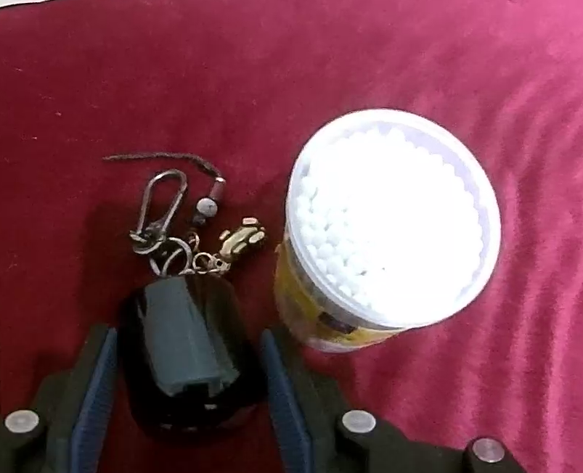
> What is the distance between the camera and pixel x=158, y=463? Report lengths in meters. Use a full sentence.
Looking through the camera, pixel x=158, y=463 is about 0.154 m away.
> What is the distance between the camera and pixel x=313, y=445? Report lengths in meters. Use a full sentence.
Looking through the camera, pixel x=313, y=445 is about 0.077 m away.
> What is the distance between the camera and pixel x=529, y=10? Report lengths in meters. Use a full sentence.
Looking through the camera, pixel x=529, y=10 is about 0.308 m away.
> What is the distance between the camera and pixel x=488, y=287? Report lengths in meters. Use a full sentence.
Looking through the camera, pixel x=488, y=287 is about 0.201 m away.
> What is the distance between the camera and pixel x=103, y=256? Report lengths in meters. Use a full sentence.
Looking through the camera, pixel x=103, y=256 is about 0.182 m away.
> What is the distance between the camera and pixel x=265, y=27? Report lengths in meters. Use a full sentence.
Looking through the camera, pixel x=265, y=27 is about 0.250 m away.
